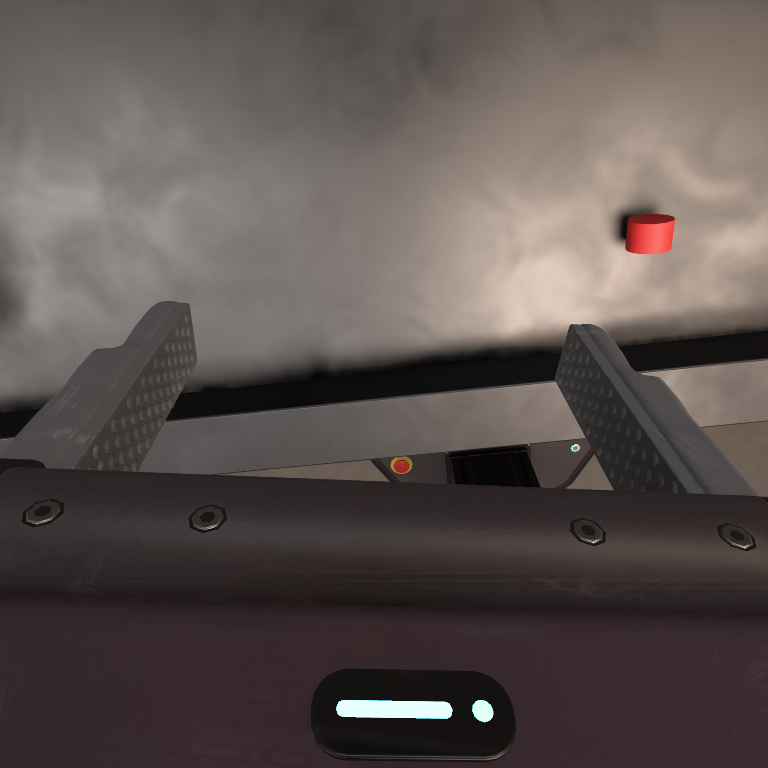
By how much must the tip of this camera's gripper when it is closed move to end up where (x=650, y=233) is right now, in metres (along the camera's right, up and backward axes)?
(0.159, 0.077, -0.157)

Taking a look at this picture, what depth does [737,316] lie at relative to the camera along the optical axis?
1.220 ft

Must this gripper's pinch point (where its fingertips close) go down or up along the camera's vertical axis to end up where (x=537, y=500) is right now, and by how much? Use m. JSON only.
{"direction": "down", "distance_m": 0.029}

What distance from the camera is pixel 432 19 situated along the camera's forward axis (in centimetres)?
29.2

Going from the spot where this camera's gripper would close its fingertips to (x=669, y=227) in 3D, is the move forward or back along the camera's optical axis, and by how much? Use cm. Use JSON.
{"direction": "forward", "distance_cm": 15.6}

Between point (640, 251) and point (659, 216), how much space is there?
0.085 feet

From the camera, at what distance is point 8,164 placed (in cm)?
32.8

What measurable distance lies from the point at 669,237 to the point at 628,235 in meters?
0.02

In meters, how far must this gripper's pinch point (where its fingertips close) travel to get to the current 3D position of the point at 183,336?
0.06

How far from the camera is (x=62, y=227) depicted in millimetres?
346

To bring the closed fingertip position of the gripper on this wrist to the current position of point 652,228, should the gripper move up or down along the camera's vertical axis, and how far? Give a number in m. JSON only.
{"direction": "up", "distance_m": 0.079}

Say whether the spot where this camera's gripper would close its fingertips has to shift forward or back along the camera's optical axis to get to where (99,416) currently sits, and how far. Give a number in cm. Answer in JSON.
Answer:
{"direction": "back", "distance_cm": 5.6}

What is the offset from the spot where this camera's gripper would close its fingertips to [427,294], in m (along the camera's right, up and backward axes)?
(0.030, 0.048, -0.202)

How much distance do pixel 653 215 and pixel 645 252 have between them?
0.090ft

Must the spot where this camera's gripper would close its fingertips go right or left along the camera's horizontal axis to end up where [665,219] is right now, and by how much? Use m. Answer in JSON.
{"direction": "right", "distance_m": 0.170}

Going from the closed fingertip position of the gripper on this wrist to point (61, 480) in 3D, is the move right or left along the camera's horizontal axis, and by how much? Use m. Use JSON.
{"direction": "left", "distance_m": 0.043}

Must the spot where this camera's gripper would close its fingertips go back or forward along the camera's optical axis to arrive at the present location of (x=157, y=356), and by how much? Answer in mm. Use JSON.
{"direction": "back", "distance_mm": 31}

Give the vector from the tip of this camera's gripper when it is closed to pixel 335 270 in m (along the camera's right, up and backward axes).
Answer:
(-0.031, 0.063, -0.195)

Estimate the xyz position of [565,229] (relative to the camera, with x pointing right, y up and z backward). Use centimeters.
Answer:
(11.6, 9.9, -34.4)

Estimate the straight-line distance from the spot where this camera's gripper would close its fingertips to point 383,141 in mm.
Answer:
205
